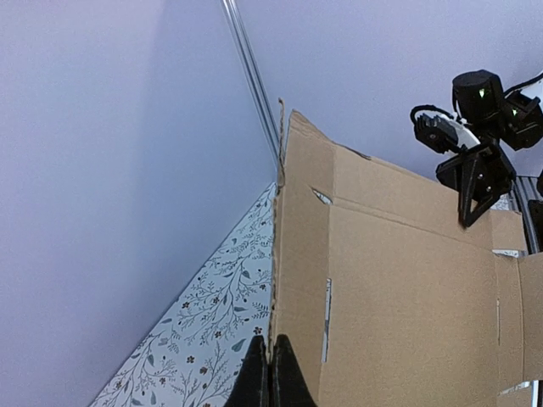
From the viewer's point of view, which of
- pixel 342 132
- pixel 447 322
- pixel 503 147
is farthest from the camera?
pixel 342 132

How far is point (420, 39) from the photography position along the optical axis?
0.544 m

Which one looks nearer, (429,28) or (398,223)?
(398,223)

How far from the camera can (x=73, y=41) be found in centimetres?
37.9

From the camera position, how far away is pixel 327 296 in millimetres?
188

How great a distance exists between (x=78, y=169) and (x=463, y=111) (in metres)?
0.612

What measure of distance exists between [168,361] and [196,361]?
6.3 centimetres

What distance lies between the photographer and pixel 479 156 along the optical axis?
277 mm

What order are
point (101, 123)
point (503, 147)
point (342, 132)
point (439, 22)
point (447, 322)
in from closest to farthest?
point (447, 322)
point (101, 123)
point (439, 22)
point (503, 147)
point (342, 132)

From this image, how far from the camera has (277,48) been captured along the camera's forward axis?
738mm

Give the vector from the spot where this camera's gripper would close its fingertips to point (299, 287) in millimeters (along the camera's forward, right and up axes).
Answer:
(76, 18, -1)

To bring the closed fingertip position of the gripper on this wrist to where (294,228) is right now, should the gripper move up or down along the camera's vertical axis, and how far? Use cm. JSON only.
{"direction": "up", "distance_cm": 3.4}

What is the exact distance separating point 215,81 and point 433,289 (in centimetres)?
67.2

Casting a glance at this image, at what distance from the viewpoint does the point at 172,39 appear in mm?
567

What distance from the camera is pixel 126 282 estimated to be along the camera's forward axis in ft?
1.696

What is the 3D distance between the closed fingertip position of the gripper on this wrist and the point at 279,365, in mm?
19

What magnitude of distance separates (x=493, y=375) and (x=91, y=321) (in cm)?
63.1

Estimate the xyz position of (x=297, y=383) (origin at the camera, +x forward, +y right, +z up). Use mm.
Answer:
(65, 8, -49)

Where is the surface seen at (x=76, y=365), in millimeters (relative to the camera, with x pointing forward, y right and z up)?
(406, -368, -320)

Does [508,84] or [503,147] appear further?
[503,147]

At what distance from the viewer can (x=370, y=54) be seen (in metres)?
0.628

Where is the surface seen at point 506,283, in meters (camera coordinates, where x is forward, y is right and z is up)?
(0.268, 0.298, -0.106)

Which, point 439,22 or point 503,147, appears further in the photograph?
point 503,147

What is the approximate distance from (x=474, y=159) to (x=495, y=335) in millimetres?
208

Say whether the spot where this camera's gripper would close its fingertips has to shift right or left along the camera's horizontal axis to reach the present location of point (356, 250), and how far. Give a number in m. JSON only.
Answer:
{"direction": "right", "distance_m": 0.067}

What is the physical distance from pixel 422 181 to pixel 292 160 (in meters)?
0.154

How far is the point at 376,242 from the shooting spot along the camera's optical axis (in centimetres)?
22.5
